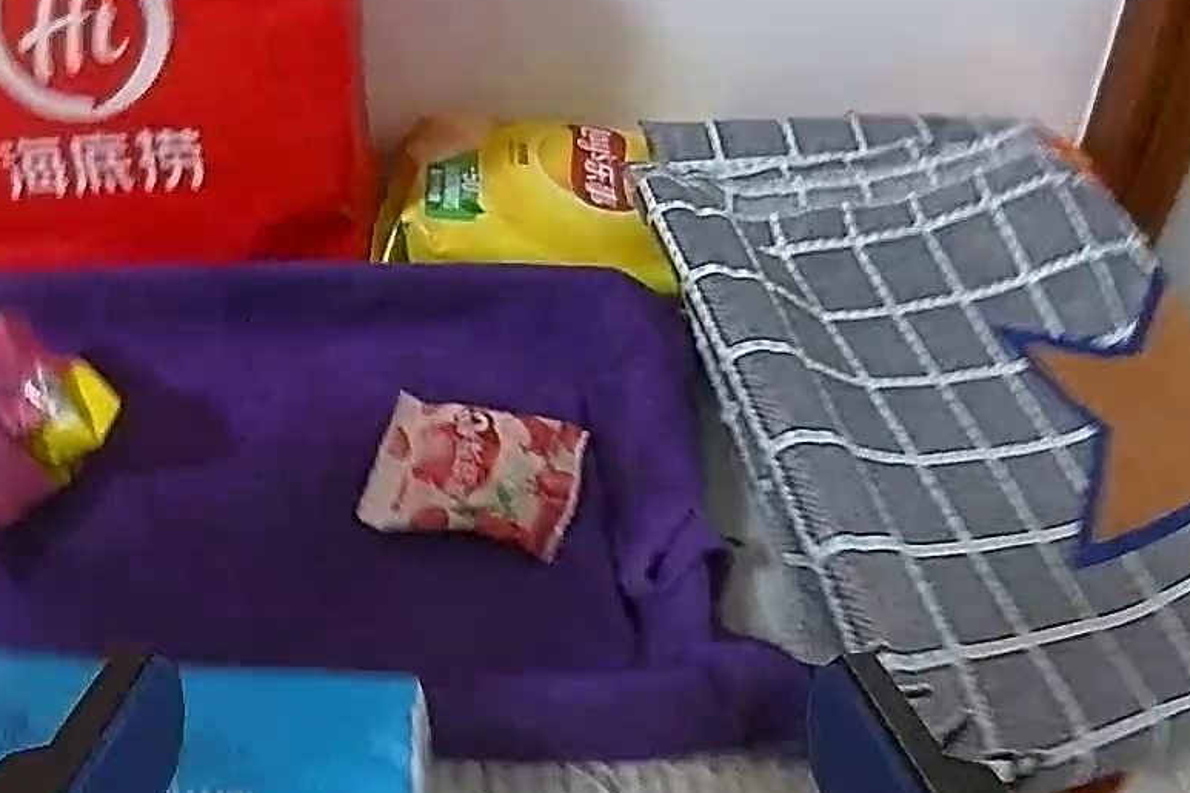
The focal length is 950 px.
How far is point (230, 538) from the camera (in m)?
0.336
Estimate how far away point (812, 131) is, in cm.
45.2
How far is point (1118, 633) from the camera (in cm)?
28.6
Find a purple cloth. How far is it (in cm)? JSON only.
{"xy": [291, 502], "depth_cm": 34.8}
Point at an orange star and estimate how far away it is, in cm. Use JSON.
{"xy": [1178, 434], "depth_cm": 34.0}
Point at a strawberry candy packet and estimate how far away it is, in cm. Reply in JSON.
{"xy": [474, 478], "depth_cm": 33.8}
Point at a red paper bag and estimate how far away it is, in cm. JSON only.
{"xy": [94, 10], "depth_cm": 32.5}
